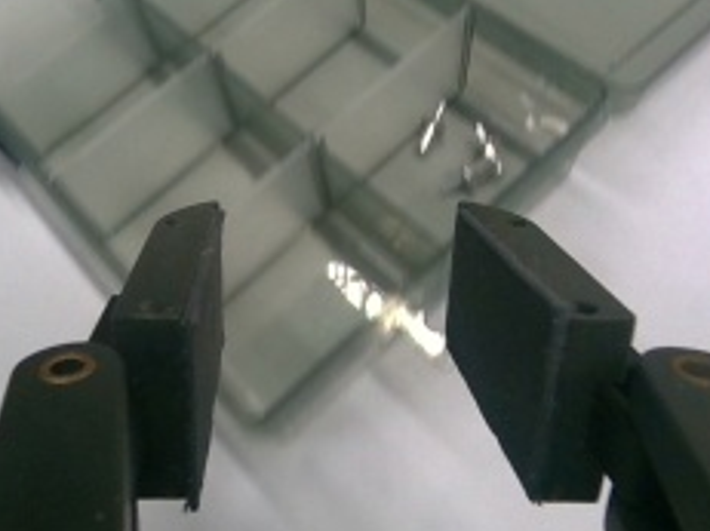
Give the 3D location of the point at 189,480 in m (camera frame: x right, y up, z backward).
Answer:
(-0.020, -0.026, -0.079)

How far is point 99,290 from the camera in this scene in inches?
8.59

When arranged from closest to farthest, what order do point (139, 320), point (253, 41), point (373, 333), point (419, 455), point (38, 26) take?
point (139, 320) → point (373, 333) → point (419, 455) → point (253, 41) → point (38, 26)

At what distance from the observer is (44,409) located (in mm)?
62

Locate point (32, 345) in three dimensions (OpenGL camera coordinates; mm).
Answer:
(-108, -27, -213)

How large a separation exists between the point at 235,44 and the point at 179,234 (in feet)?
0.43

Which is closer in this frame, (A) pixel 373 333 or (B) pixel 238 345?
(A) pixel 373 333

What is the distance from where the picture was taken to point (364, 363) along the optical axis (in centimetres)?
20.2

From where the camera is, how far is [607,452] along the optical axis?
7.8cm

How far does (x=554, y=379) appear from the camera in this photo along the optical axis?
0.258 feet

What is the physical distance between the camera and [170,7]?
240 millimetres

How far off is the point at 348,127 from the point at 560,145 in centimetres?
5.7

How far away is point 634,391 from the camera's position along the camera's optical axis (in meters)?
0.07

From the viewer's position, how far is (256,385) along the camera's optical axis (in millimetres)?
201

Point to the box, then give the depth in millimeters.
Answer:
[272,121], 202 millimeters

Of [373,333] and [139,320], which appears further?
[373,333]

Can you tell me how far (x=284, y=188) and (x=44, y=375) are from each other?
12.8cm
